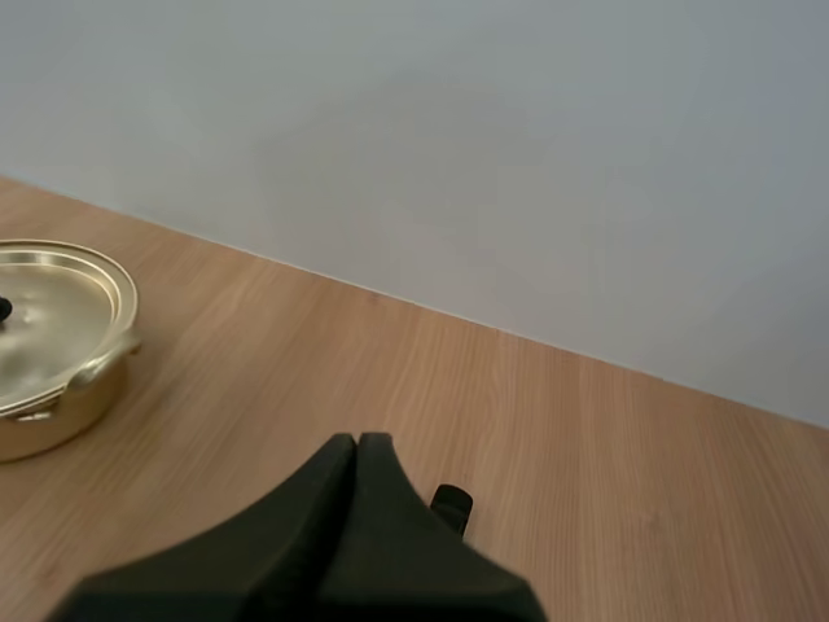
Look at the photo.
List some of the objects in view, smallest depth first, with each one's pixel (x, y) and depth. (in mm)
- gold metal pot: [68, 336]; 325 mm
- black cylindrical object: [452, 504]; 347 mm

